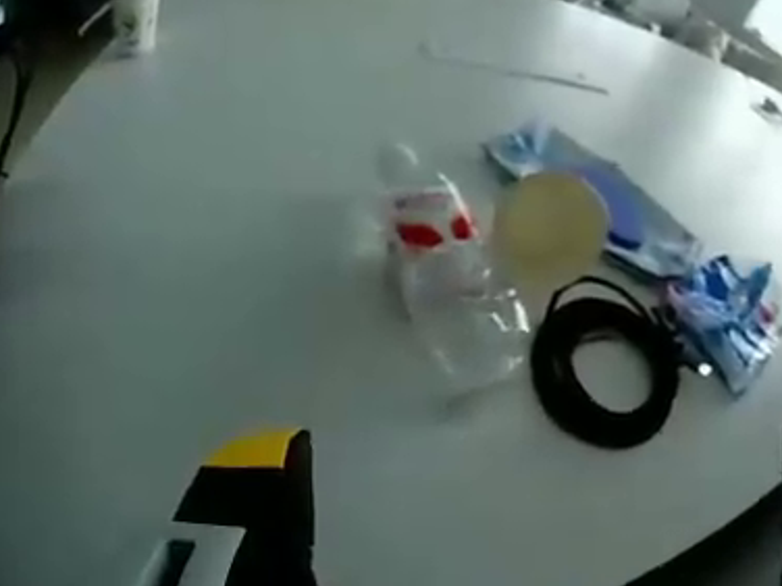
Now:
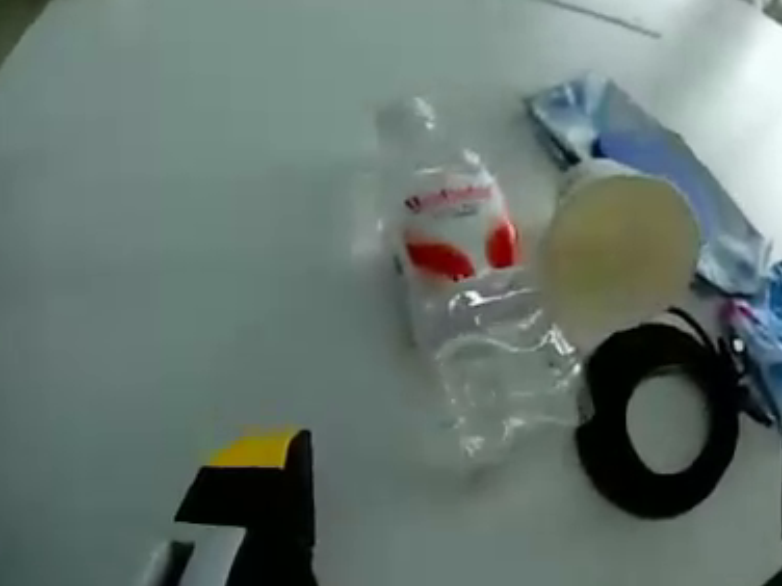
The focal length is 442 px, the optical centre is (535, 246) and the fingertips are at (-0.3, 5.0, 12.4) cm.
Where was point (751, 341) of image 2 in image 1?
[685, 311]
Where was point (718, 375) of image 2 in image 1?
[655, 337]
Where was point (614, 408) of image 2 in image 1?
[564, 358]
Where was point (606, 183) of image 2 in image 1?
[532, 180]
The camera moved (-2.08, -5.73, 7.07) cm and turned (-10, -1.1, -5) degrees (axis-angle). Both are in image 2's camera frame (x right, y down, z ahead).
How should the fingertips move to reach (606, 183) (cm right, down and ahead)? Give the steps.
In image 1: (532, 180)
Lens distortion: small
Without the rotation = (532, 180) rotated by (10, 1.1, 5) degrees = (550, 99)
Shift in y = 99 − 183 = -84 px
Pixels from centre = 99 − 246 = -147 px
Depth = (focal length × move down − pixels from centre × move ahead) ÷ shift = (442 × (-5.73) − (-147) × 7.07) ÷ (-84) = (-2532.66 − (-1039.29)) ÷ (-84) = -1493.37 ÷ (-84) = 17.8 cm
Right of the camera = (x − centre x) × depth ÷ focal length = (606 − 535) × 17.8 ÷ 442 = 2.9 cm
Down from the camera = (y − centre y) × depth ÷ focal length = (183 − 246) × 17.8 ÷ 442 = -2.5 cm
From the fingertips = (right, down, depth) − fingertips = (2.9, -2.5, 17.8) − (-0.3, 5.0, 12.4) = (3.2, -7.5, 5.4) cm
If I closed now, would that point be between the fingertips? no
